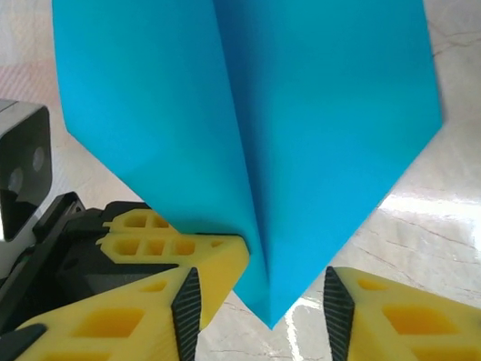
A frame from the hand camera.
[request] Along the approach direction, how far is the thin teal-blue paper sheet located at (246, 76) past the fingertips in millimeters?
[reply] around 80 millimetres
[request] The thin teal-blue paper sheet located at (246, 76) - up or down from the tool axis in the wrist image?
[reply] up
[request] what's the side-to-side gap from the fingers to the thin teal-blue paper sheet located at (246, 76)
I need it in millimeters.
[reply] left 6 millimetres
